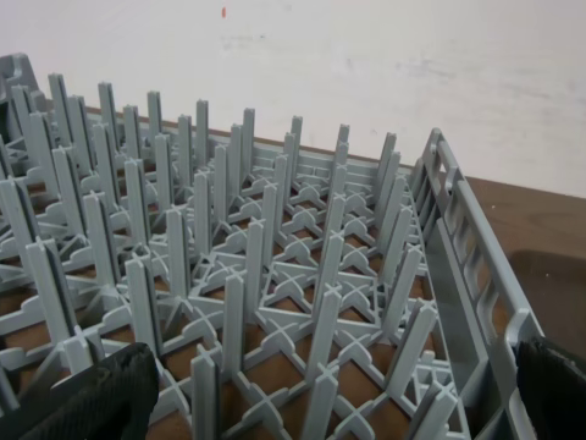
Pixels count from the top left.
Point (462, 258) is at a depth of 0.30 m.
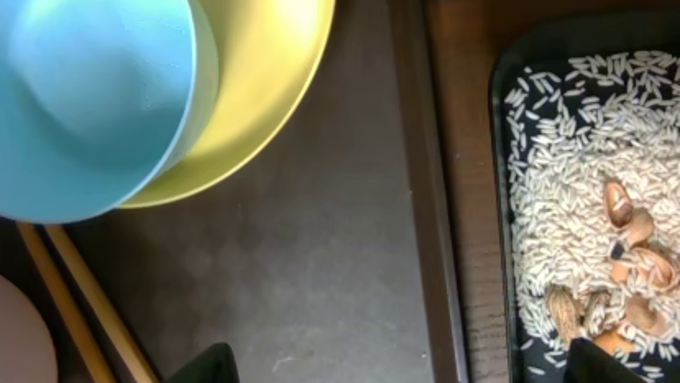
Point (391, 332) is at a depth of 0.23 m.
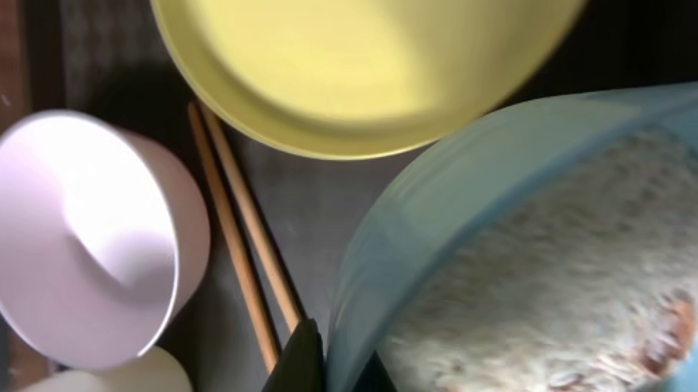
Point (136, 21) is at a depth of 0.23 m.
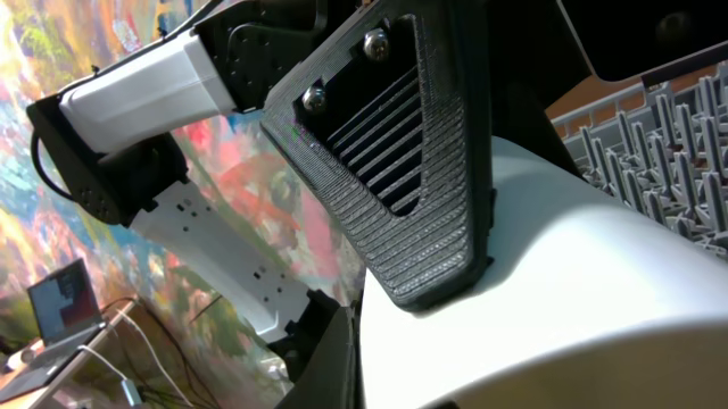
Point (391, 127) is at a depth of 0.08 m.
